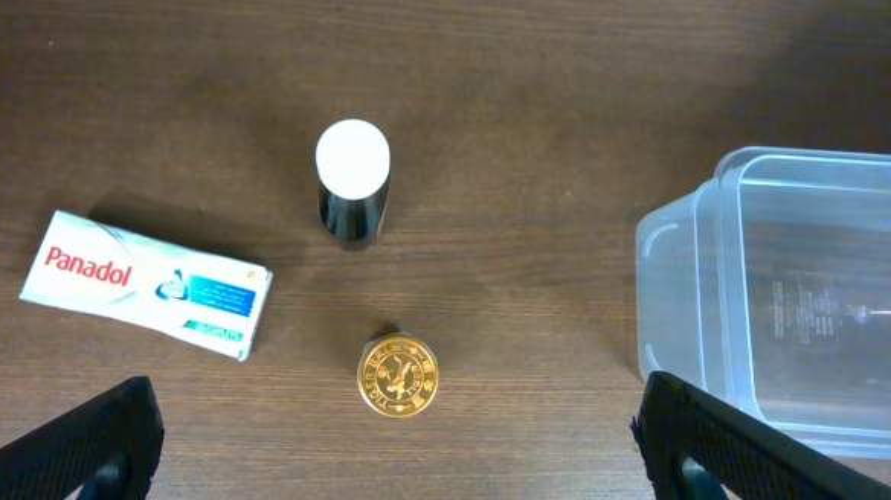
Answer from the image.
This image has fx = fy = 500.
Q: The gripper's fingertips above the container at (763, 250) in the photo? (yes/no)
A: no
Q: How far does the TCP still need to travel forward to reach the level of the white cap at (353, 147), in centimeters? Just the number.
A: 12.4
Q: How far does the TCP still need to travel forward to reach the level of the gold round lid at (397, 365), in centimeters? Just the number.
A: 11.8
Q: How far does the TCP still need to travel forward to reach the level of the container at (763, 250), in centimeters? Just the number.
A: 21.3
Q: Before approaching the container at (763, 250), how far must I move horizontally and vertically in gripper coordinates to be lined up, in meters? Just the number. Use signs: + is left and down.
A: [-0.237, 0.084]
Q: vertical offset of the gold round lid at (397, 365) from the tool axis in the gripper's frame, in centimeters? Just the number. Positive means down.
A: 9.6
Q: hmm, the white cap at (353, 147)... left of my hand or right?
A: left
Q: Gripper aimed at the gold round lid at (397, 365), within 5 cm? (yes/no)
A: no
